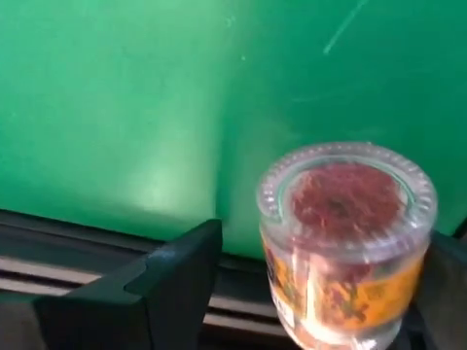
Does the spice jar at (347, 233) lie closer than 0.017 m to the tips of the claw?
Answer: no
